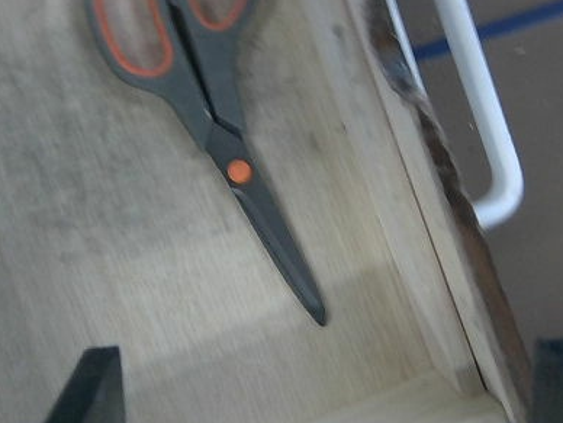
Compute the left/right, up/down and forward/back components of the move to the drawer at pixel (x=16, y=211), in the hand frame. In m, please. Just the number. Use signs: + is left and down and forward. (0.123, -0.002, 0.127)
